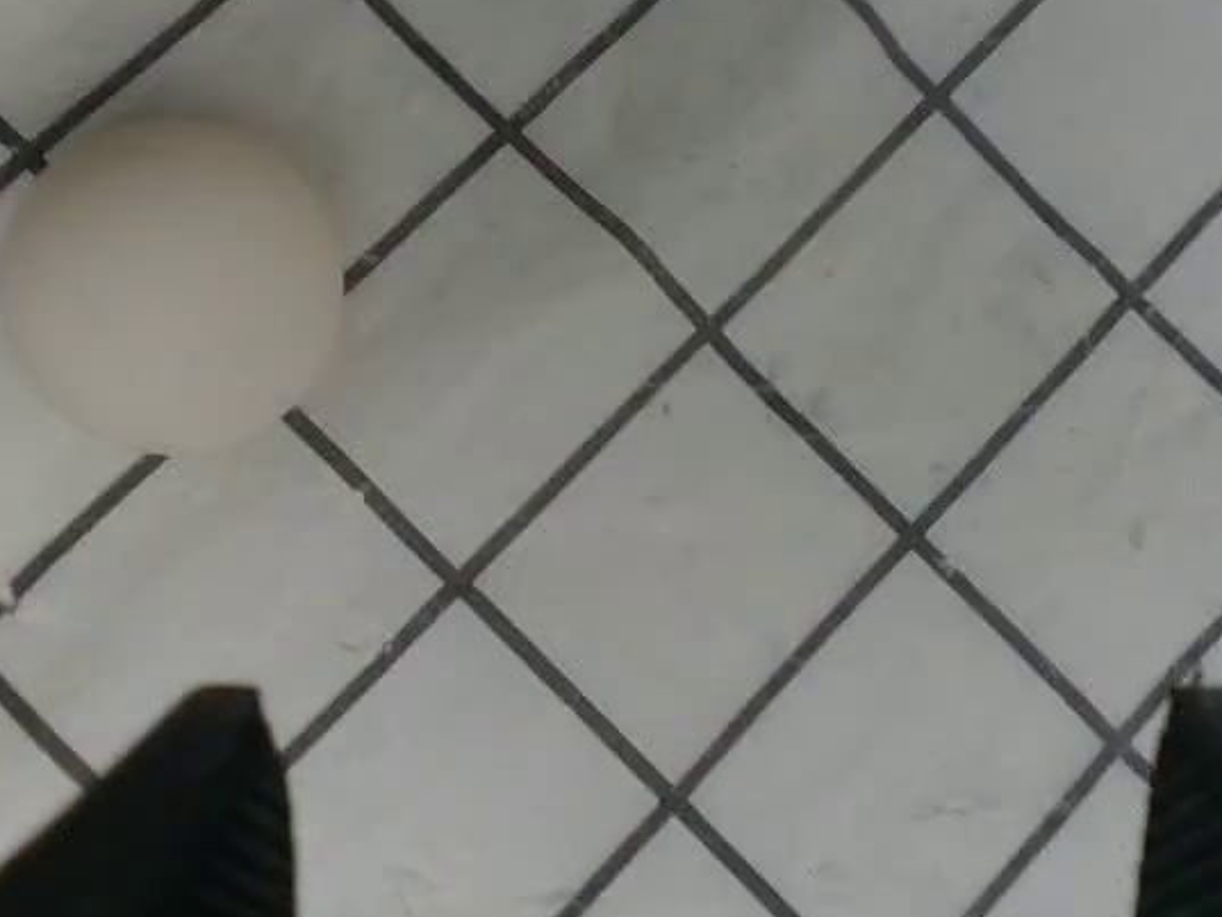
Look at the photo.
### For the ball near (174, 242), is its width over 0.06 m? Write 1 for yes and 0 for no.
0

### Give me the depth of the ball near (174, 242).
0.236 m

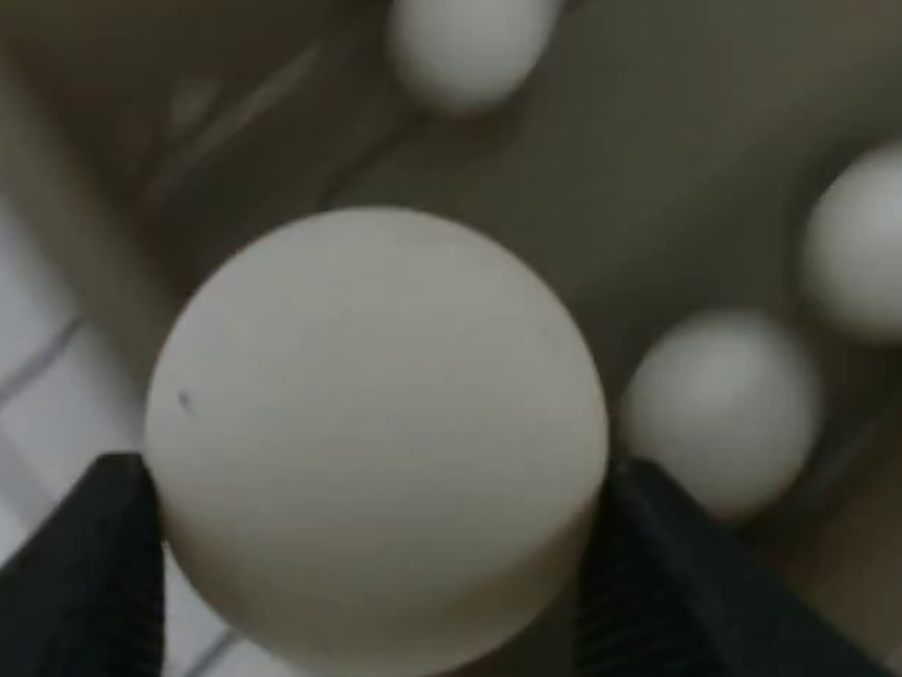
### Give me the depth of the ball near (380, 423).
0.106 m

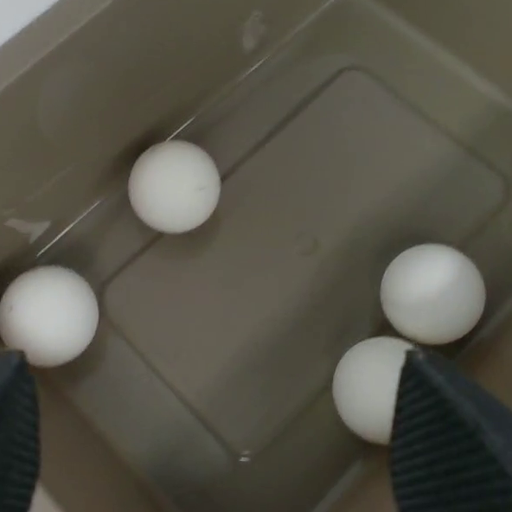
### Give me the depth of the box.
0.388 m

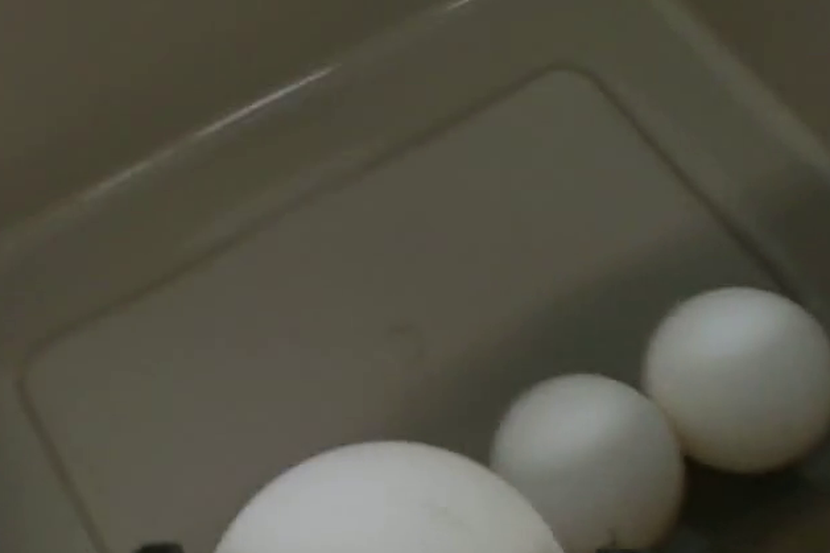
### Give me the depth of the ball near (740, 355).
0.248 m

